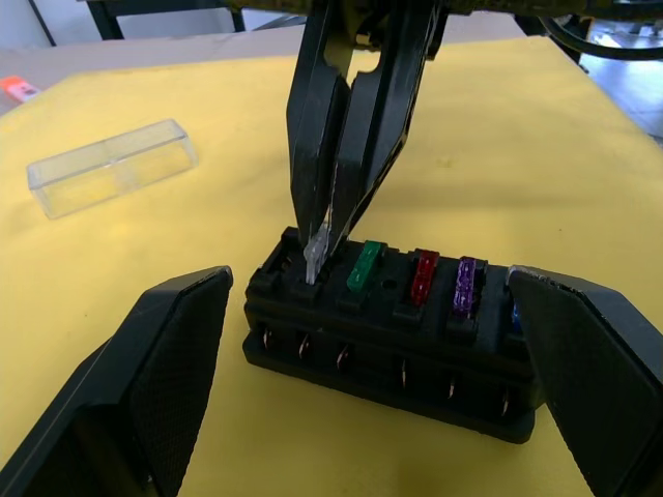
Q: Work out whether pixel column 357, row 437 or pixel column 153, row 186 is the more distant one.
A: pixel column 153, row 186
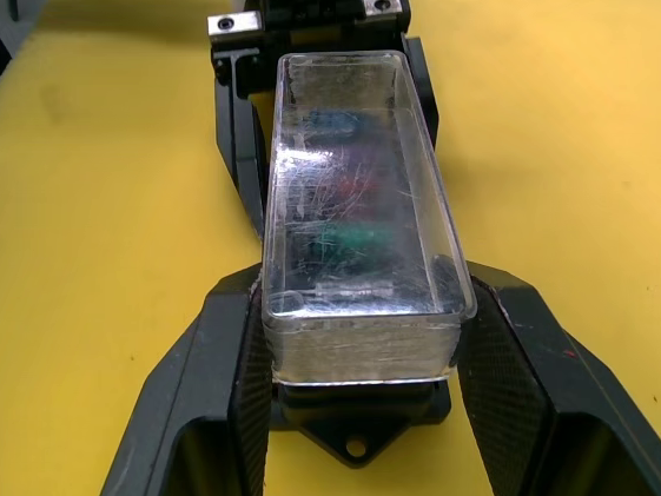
Q: Work out whether the cover at column 358, row 220 or pixel column 517, row 328 is the more distant one.
A: the cover at column 358, row 220
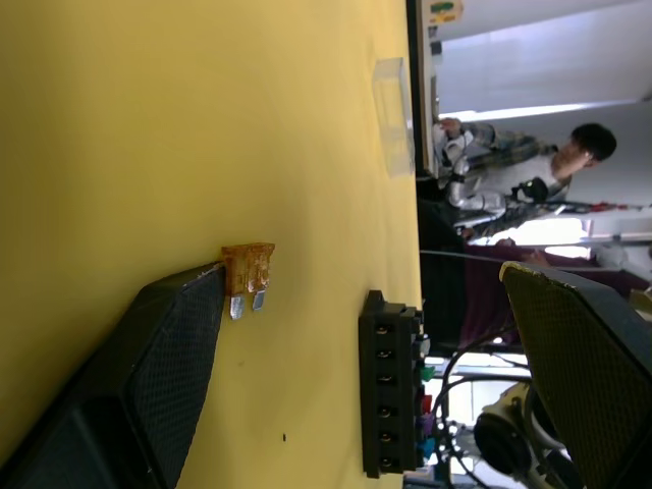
Q: Work out whether pixel column 276, row 299 or pixel column 245, row 260 is the more distant one.
A: pixel column 276, row 299
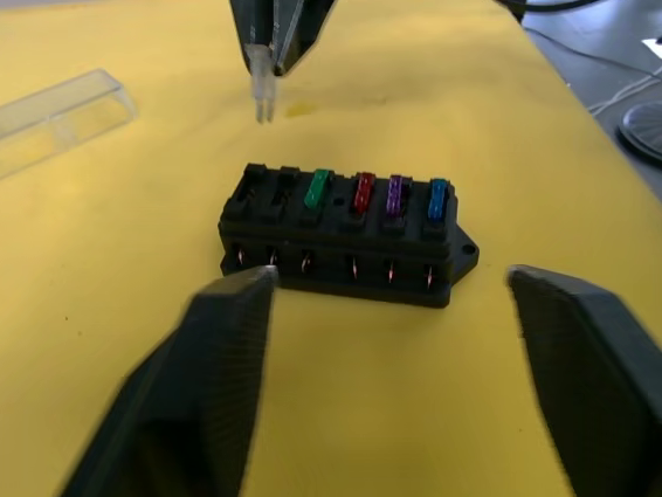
Q: Work out whether pixel column 569, row 109 or the box at column 346, row 233 is the more distant one.
A: pixel column 569, row 109
